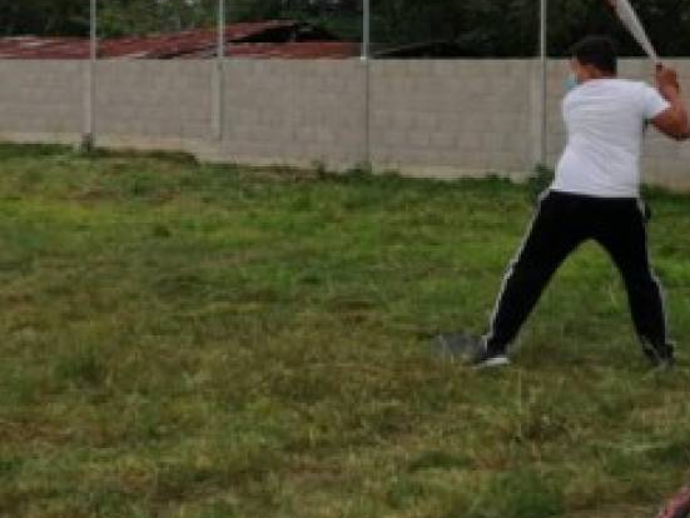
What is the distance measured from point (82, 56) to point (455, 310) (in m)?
22.3

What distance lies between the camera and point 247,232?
14368 mm

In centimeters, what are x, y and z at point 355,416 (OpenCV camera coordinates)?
(4, 62, 678)

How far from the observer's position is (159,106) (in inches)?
1005

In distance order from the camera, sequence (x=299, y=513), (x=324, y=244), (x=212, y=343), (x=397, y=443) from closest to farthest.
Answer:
(x=299, y=513), (x=397, y=443), (x=212, y=343), (x=324, y=244)

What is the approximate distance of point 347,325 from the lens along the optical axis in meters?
9.12

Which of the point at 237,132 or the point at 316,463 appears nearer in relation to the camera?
the point at 316,463

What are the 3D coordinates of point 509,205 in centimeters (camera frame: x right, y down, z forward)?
(167, -54, 1724)

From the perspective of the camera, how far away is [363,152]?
22.1 meters

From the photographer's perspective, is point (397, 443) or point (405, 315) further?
point (405, 315)

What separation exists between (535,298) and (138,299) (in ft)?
10.3

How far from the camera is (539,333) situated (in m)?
8.84

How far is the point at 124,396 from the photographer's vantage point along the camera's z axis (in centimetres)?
723

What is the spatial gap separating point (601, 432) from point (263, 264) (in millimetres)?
5606

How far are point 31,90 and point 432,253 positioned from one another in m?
16.7

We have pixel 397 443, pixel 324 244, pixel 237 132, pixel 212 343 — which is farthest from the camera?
pixel 237 132

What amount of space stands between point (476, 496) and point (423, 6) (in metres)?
24.5

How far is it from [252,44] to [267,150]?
35.4 ft

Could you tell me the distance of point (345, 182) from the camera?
68.4 feet

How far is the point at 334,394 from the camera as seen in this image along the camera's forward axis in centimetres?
720

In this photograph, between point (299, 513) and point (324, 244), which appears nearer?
point (299, 513)

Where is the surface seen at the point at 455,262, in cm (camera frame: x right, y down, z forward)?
(79, 2, 1223)

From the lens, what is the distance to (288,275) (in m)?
11.2
